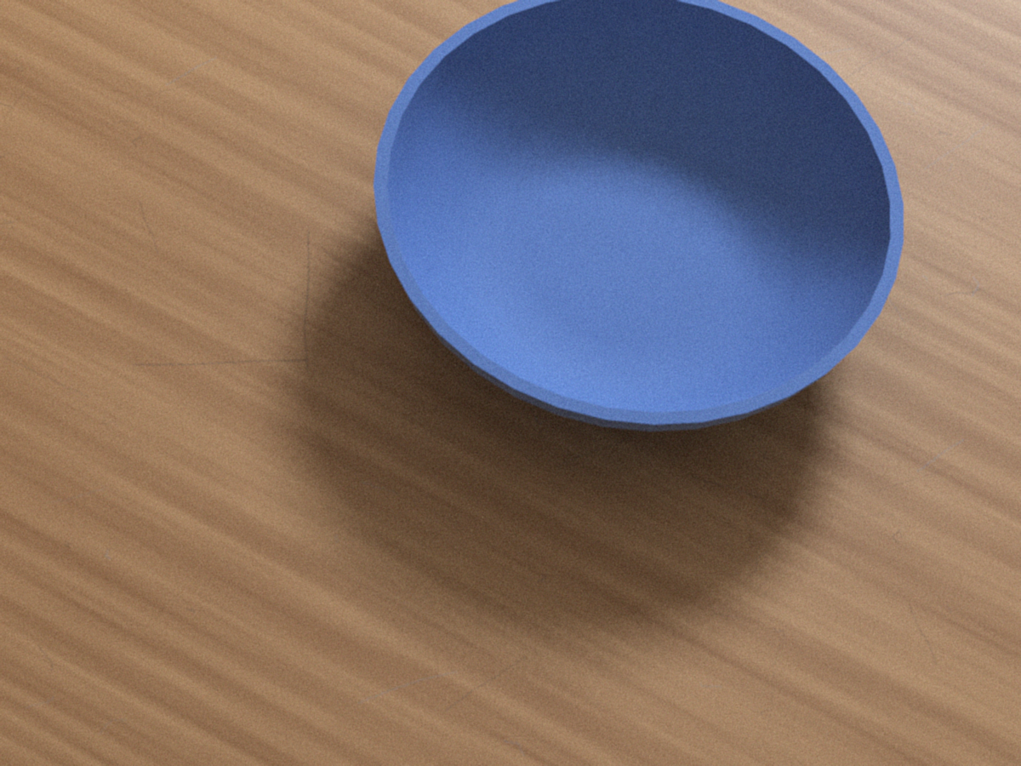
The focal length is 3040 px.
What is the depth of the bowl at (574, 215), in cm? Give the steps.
True span ≈ 11.6 cm
Edge pixels: (377, 215), (903, 215)
Span in pixels = 903 - 377 = 526 px
Depth = focal length · true span / span in pixels = 3040 · 11.6 / 526 = 67.0 cm
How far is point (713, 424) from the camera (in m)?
0.64
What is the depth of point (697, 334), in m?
0.68
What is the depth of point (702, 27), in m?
0.70
